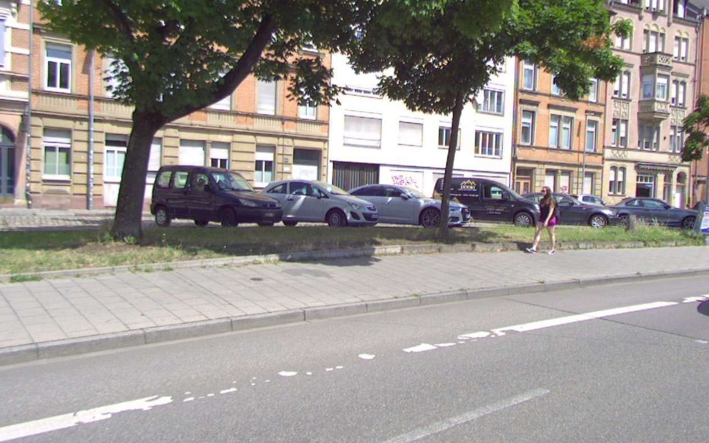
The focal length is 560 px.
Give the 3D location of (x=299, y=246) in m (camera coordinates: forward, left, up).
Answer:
(11.19, 1.10, -0.48)

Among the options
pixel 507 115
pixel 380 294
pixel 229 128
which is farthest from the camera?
pixel 507 115

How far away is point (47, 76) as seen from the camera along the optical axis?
25945 mm

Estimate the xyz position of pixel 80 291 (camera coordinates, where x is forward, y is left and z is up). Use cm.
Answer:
(726, 354, -86)

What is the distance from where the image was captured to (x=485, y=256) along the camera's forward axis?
12.4 meters

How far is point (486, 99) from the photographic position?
36.2 m

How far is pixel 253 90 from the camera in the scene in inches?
1094

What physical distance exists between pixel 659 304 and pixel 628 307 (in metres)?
0.65

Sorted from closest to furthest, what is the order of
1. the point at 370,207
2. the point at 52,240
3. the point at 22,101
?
the point at 52,240, the point at 370,207, the point at 22,101

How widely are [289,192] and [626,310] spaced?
10654 mm

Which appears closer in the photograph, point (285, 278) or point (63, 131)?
point (285, 278)

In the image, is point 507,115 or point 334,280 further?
point 507,115

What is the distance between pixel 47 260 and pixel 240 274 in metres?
2.89

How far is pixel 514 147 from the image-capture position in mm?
36975

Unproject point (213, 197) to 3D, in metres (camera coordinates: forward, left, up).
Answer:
(15.14, 3.81, 0.63)

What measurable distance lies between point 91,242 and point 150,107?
253cm

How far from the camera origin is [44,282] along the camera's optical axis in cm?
754

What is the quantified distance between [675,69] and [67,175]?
43957 millimetres

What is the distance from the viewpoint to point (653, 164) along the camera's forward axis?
4358cm

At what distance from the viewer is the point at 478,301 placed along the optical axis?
8559 mm

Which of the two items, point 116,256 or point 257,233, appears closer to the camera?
point 116,256

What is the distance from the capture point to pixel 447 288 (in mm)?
8812

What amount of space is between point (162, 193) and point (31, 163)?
10.6 meters
